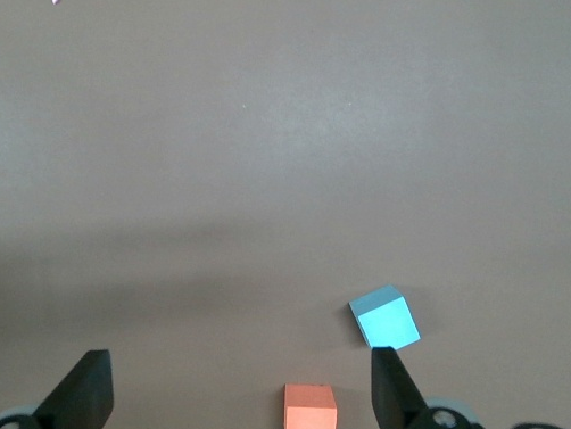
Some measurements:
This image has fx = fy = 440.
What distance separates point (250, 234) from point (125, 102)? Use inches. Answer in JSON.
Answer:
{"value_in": 9.2}
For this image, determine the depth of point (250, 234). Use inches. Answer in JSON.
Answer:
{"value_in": 22.9}
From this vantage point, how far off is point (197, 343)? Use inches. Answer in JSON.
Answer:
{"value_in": 23.4}
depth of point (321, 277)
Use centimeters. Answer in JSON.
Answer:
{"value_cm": 59.3}
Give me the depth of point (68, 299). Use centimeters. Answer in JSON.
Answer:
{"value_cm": 57.7}
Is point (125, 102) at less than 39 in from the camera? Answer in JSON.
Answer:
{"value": true}
